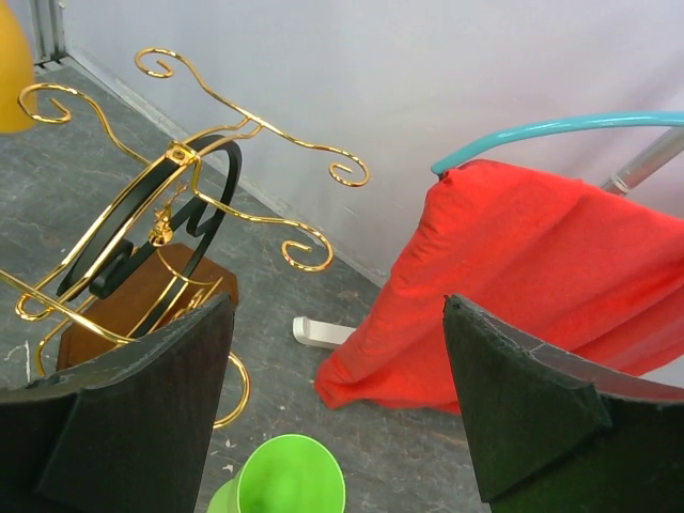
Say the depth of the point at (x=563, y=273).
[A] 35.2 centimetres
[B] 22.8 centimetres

A

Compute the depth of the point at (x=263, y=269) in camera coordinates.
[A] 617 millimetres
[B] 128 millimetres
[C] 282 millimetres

A

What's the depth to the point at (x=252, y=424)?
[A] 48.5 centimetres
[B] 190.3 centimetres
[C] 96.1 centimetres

A

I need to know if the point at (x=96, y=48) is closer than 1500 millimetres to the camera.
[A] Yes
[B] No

A

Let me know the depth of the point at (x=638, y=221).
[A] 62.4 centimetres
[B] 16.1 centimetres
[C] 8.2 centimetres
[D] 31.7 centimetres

D

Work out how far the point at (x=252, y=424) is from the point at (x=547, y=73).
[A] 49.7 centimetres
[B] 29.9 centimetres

A

